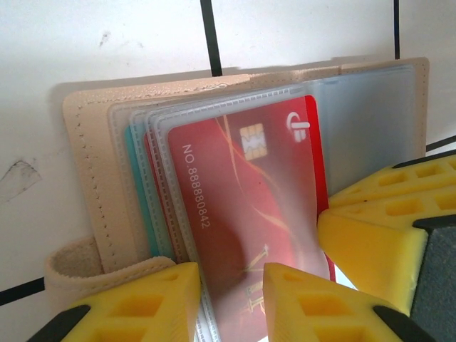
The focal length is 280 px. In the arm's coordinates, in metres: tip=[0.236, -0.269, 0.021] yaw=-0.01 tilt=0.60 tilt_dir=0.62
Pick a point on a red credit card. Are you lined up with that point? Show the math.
Red credit card: at (242, 192)
Spot straight below the gripper: (229, 273)
Error right in the image ≈ 0.004 m
Error up in the image ≈ 0.028 m
Image right, in the arm's axes = (cos(yaw), sin(yaw)) = (cos(-0.01), sin(-0.01)) = (1.000, -0.010)
Image up, in the arm's axes = (-sin(yaw), cos(yaw)) = (0.010, 1.000)
Move = error right × image right + error up × image up = 0.004 × (1.000, -0.010) + 0.028 × (0.010, 1.000) = (0.004, 0.028) m
Target = tip + move = (0.236, -0.269) + (0.004, 0.028) = (0.240, -0.241) m
Distance to move = √(0.004² + 0.028²) = 0.028 m
Lined up (within 0.02 m)? 0.028 ≥ 0.02, so no
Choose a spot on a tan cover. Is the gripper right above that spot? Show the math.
Tan cover: at (85, 164)
Spot straight below the gripper: (229, 273)
Error right in the image ≈ -0.041 m
Error up in the image ≈ 0.039 m
Image right, in the arm's axes = (cos(yaw), sin(yaw)) = (cos(-0.01), sin(-0.01)) = (1.000, -0.010)
Image up, in the arm's axes = (-sin(yaw), cos(yaw)) = (0.010, 1.000)
Move = error right × image right + error up × image up = -0.041 × (1.000, -0.010) + 0.039 × (0.010, 1.000) = (-0.041, 0.039) m
Target = tip + move = (0.236, -0.269) + (-0.041, 0.039) = (0.195, -0.230) m
Distance to move = √((-0.041)² + 0.039²) = 0.057 m
Lined up (within 0.02 m)? 0.057 ≥ 0.02, so no
